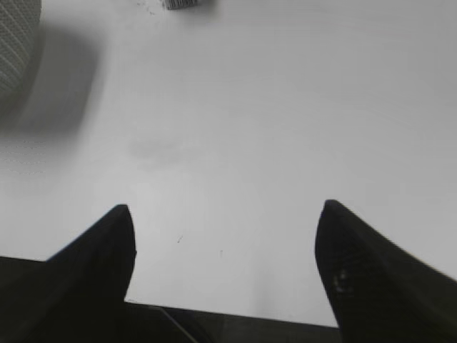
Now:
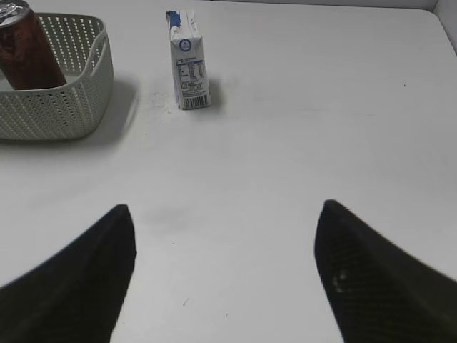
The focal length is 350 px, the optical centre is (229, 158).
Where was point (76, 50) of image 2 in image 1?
out of view
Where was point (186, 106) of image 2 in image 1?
[171, 4]
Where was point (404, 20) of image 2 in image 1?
out of view
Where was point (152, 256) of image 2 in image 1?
[142, 190]
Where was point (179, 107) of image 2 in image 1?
[163, 6]
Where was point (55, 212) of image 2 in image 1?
[32, 140]
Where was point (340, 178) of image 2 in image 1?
[347, 102]
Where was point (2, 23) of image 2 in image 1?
out of view
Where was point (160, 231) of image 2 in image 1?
[149, 164]
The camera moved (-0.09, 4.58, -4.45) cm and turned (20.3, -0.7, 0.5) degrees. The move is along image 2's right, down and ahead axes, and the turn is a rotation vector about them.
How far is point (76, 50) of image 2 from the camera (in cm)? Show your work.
Same point in image 1: out of view, so can't triangulate
Depth by eye ≈ 48.3 cm
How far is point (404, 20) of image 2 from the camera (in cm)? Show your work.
Same point in image 1: out of view, so can't triangulate
Depth by eye ≈ 58.6 cm
